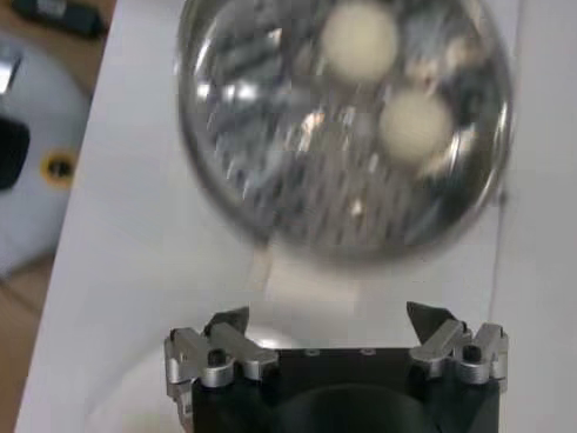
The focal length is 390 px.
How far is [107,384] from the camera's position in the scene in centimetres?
44.7

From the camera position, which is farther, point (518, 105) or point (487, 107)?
point (518, 105)

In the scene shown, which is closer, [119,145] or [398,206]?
[398,206]

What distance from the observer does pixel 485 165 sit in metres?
0.347

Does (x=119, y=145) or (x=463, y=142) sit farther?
(x=119, y=145)

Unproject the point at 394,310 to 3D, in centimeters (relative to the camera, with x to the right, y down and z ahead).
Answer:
(14.8, 13.0, 52.9)

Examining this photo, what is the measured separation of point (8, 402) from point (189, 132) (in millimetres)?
1191

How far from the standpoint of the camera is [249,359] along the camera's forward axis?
156 millimetres

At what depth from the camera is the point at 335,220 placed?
1.198 feet

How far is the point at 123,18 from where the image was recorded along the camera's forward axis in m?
0.492

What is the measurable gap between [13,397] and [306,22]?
4.145 ft

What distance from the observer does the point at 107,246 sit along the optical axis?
18.19 inches

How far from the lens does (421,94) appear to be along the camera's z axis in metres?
0.383

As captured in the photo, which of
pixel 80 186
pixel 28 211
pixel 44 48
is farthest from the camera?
pixel 44 48

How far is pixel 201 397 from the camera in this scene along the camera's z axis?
14.4 centimetres

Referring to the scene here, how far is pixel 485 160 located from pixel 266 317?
31.2 cm

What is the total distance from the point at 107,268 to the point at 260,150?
0.242m

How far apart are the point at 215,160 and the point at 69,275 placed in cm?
24.1

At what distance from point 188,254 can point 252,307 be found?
102mm

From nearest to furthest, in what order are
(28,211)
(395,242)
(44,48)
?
(395,242) < (28,211) < (44,48)

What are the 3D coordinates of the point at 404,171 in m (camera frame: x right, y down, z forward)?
(0.119, -0.046, 0.389)

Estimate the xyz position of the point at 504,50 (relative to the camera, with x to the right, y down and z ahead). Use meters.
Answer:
(0.204, -0.157, 0.353)

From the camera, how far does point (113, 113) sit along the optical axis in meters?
0.479
